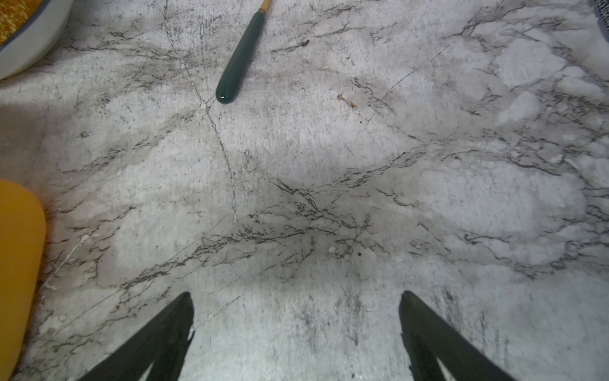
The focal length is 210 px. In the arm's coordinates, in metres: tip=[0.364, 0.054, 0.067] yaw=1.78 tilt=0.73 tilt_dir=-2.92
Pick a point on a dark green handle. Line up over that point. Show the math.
Dark green handle: pixel (229, 83)
Spot straight below the gripper: (299, 285)
Offset right in the picture ≈ -0.057 m
Offset up in the picture ≈ 0.142 m
Picture right, in the arm's axes = (cos(yaw), sin(yaw)) = (cos(1.78), sin(1.78)) = (-0.208, 0.978)
Picture up, in the arm's axes = (-sin(yaw), cos(yaw)) = (-0.978, -0.208)
Move = offset right × picture right + offset up × picture up = -0.057 × (-0.208, 0.978) + 0.142 × (-0.978, -0.208) = (-0.127, -0.085) m
Target = tip + move = (0.364, 0.054) + (-0.127, -0.085) = (0.237, -0.031) m
Length of the move = √((-0.127)² + (-0.085)²) = 0.153 m
Already lined up (within 0.02 m)? 0.153 ≥ 0.02, so no
